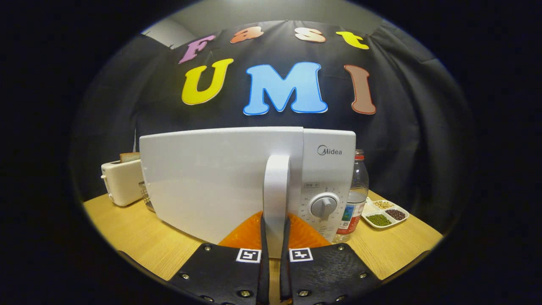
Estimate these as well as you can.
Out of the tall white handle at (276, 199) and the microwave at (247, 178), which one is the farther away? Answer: The microwave
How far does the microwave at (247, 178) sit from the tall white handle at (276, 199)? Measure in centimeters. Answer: 4.8 centimeters
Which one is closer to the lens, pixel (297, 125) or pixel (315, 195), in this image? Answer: Pixel (315, 195)
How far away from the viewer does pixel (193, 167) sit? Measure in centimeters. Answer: 15.7 centimeters
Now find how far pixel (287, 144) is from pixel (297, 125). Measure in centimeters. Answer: 40.7 centimeters
